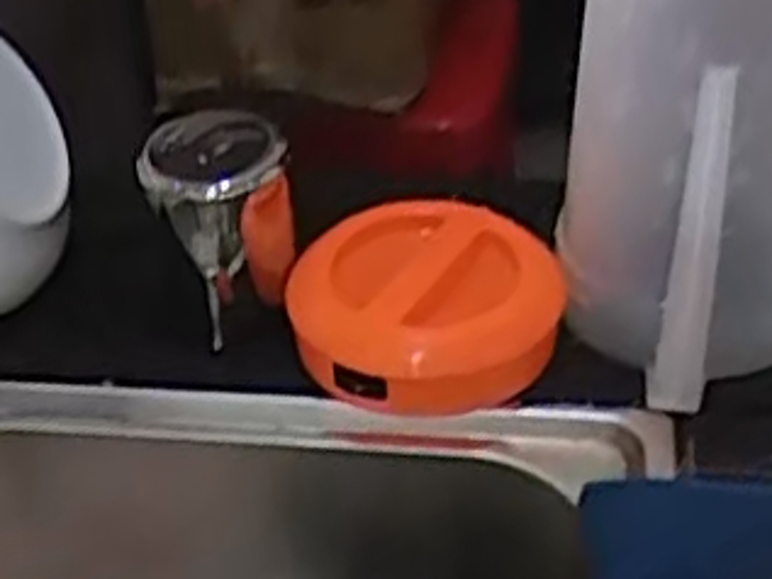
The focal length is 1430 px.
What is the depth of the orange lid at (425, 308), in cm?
81.8
